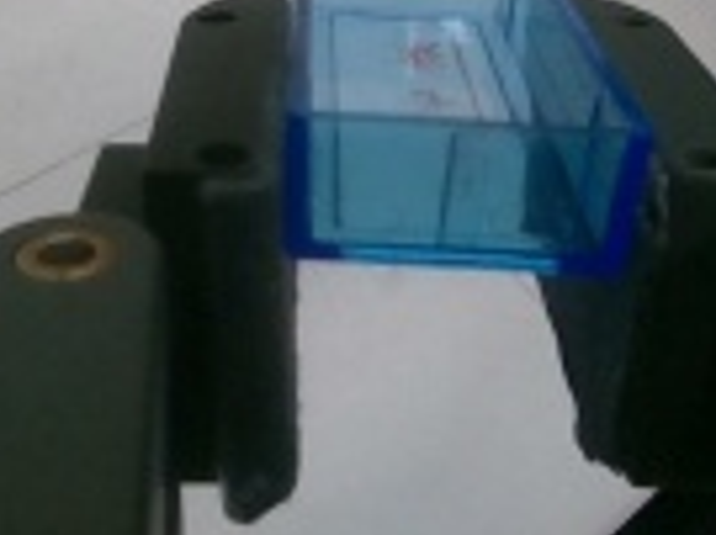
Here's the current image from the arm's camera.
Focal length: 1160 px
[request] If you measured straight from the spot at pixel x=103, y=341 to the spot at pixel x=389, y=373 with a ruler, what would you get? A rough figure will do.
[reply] Approx. 13 cm
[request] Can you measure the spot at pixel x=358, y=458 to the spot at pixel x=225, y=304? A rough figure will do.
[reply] Approx. 11 cm
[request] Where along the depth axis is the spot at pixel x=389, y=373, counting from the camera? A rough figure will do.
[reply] Approx. 20 cm
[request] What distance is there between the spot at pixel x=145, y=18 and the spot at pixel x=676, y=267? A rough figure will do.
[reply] Approx. 16 cm
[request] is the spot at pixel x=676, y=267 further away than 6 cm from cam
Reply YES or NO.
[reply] YES
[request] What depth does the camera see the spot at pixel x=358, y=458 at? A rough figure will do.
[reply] Approx. 19 cm
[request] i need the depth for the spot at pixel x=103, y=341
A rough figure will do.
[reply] Approx. 7 cm
